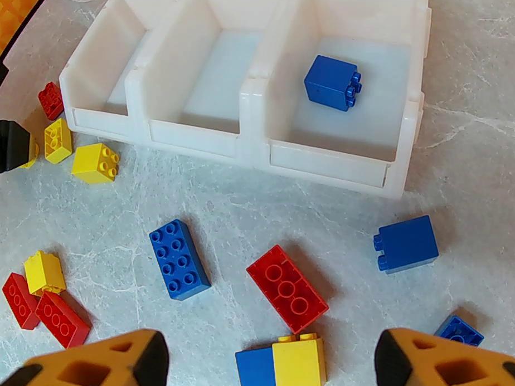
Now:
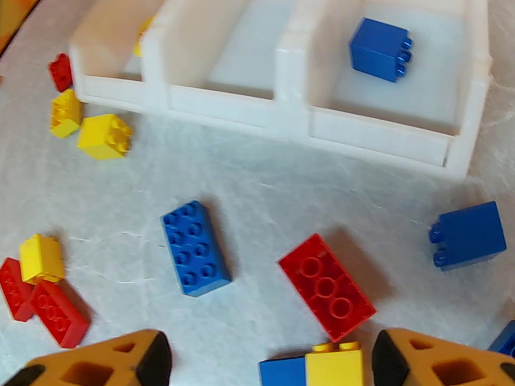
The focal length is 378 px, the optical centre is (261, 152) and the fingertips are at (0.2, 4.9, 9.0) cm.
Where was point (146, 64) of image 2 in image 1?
[129, 102]
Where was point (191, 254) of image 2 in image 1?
[175, 265]
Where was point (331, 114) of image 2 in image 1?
[287, 146]
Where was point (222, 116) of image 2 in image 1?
[196, 147]
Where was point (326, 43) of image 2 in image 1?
[284, 80]
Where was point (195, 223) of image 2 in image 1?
[178, 238]
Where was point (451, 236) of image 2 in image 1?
[389, 245]
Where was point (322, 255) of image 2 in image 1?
[283, 263]
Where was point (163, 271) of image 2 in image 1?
[152, 280]
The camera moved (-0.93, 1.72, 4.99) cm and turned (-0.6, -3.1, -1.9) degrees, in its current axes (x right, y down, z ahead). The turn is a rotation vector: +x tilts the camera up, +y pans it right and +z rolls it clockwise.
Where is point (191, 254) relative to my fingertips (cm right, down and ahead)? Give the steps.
Match in image 1: (175, 265)
Lens distortion: small
Without the rotation = (175, 265) rotated by (0.6, 3.1, 1.9) degrees = (193, 257)
Shift in y = 257 − 254 = 3 px, too small to triangulate
Depth by eye ≈ 25.3 cm
Right of the camera ≈ -4.9 cm
Down from the camera ≈ 7.2 cm
From the fingertips = (right, down, depth) − fingertips = (-4.9, 7.2, 25.3) − (0.2, 4.9, 9.0) = (-5.1, 2.3, 16.3) cm
Is that point where the fingertips would close? no
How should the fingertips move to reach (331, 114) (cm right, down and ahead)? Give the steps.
Match in image 1: (287, 146)
Lens distortion: small
Without the rotation = (287, 146) rotated by (0.6, 3.1, 1.9) degrees = (308, 143)
Shift in y = 143 − 114 = 29 px
Pixels from centre = 143 − 152 = -9 px
Depth = (focal length × move down − pixels from centre × move ahead) / shift = (378 × 1.72 − (-9) × 4.99) / 29 = (650.16 − (-44.91)) / 29 = 695.07 / 29 = 24.0 cm
Right of the camera = (x − centre x) × depth / focal length = (331 − 261) × 24.0 / 378 = 4.4 cm
Down from the camera = (y − centre y) × depth / focal length = (114 − 152) × 24.0 / 378 = -2.4 cm
From the fingertips = (right, down, depth) − fingertips = (4.4, -2.4, 24.0) − (0.2, 4.9, 9.0) = (4.2, -7.3, 15.0) cm
Is that point where the fingertips would close? no
